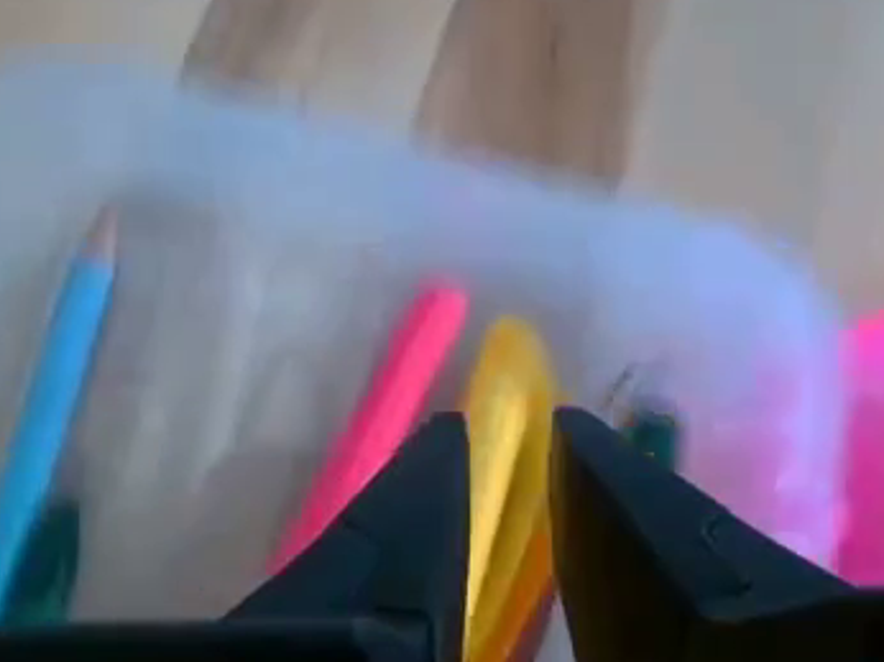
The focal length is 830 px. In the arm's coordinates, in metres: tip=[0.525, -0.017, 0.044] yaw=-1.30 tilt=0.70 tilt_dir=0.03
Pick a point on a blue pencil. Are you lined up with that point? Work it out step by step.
Blue pencil: at (47, 415)
Where the gripper would land if lowered vertically: (436, 475)
Error right in the image: about -0.063 m
Error up in the image: about 0.007 m
Image right, in the arm's axes = (cos(yaw), sin(yaw)) = (cos(-1.30), sin(-1.30)) = (0.267, -0.964)
Image up, in the arm's axes = (-sin(yaw), cos(yaw)) = (0.964, 0.267)
Move = error right * image right + error up * image up = -0.063 * (0.267, -0.964) + 0.007 * (0.964, 0.267) = (-0.010, 0.063) m
Goal = tip + move = (0.525, -0.017) + (-0.010, 0.063) = (0.515, 0.046) m
Length of the move = sqrt((-0.010)^2 + 0.063^2) = 0.064 m
Lined up (within 0.02 m)? 0.064 >= 0.02, so no
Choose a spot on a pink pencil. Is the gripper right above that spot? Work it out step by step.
Pink pencil: at (387, 407)
Where the gripper would land if lowered vertically: (436, 475)
Error right in the image: about -0.011 m
Error up in the image: about 0.010 m
Image right, in the arm's axes = (cos(yaw), sin(yaw)) = (cos(-1.30), sin(-1.30)) = (0.267, -0.964)
Image up, in the arm's axes = (-sin(yaw), cos(yaw)) = (0.964, 0.267)
Move = error right * image right + error up * image up = -0.011 * (0.267, -0.964) + 0.010 * (0.964, 0.267) = (0.007, 0.013) m
Goal = tip + move = (0.525, -0.017) + (0.007, 0.013) = (0.532, -0.004) m
Length of the move = sqrt(0.007^2 + 0.013^2) = 0.015 m
Lined up (within 0.02 m)? 0.015 < 0.02, so yes
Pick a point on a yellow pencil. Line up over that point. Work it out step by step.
Yellow pencil: at (504, 415)
Where the gripper would land if lowered vertically: (436, 475)
Error right in the image: about 0.008 m
Error up in the image: about 0.009 m
Image right, in the arm's axes = (cos(yaw), sin(yaw)) = (cos(-1.30), sin(-1.30)) = (0.267, -0.964)
Image up, in the arm's axes = (-sin(yaw), cos(yaw)) = (0.964, 0.267)
Move = error right * image right + error up * image up = 0.008 * (0.267, -0.964) + 0.009 * (0.964, 0.267) = (0.011, -0.005) m
Goal = tip + move = (0.525, -0.017) + (0.011, -0.005) = (0.536, -0.022) m
Length of the move = sqrt(0.011^2 + (-0.005)^2) = 0.012 m
Lined up before moving (within 0.02 m)? 0.012 < 0.02, so yes
